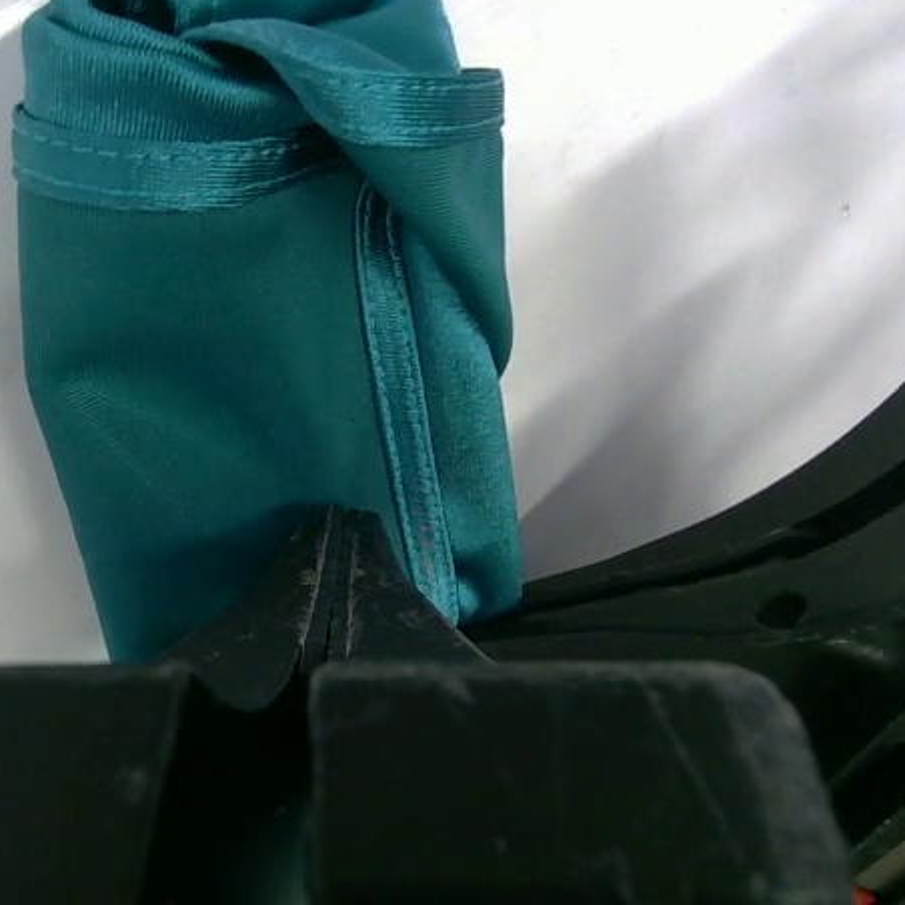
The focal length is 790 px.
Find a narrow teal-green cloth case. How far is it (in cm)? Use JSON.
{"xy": [261, 149], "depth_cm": 11.0}
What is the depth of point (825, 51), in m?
0.199
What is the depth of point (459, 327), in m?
0.133
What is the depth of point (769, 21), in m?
0.186
